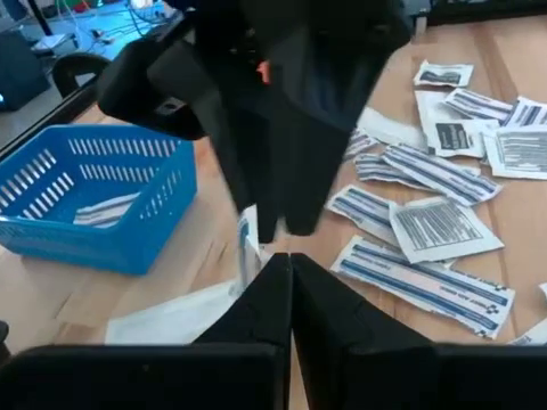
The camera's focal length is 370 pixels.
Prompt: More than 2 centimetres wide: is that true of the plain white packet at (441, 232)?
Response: Yes.

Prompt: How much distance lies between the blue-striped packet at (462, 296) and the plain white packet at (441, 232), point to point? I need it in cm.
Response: 4.5 centimetres.

